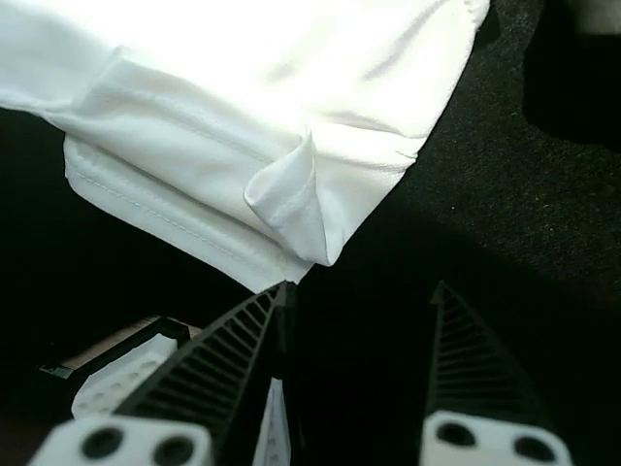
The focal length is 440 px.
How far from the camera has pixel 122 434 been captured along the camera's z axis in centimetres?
7.3

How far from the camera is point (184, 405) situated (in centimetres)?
8.4

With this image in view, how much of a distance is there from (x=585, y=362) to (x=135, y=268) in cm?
22.2

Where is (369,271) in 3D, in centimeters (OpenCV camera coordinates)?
(2.9, 2.0, 20.1)

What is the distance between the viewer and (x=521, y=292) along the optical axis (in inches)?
8.13

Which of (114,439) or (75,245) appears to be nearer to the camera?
(114,439)

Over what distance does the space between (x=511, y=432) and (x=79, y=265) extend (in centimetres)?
18.8

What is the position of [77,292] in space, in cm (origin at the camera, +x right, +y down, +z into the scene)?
(-10.6, 3.0, 20.5)

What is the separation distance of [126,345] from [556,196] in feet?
0.671

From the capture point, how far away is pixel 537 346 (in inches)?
8.51

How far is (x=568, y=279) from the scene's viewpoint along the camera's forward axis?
204 mm

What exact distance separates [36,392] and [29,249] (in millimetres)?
75

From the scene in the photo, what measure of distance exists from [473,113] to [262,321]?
0.402 feet

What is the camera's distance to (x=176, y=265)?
7.92 inches

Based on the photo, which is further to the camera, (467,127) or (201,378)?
(467,127)

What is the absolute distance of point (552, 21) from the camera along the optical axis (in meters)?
0.167

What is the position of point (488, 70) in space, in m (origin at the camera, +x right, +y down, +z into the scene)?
(0.071, -0.061, 0.172)

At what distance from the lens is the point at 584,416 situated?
23.0cm

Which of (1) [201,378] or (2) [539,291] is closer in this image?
(1) [201,378]

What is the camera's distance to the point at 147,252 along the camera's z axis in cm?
19.9

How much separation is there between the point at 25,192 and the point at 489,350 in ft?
0.620
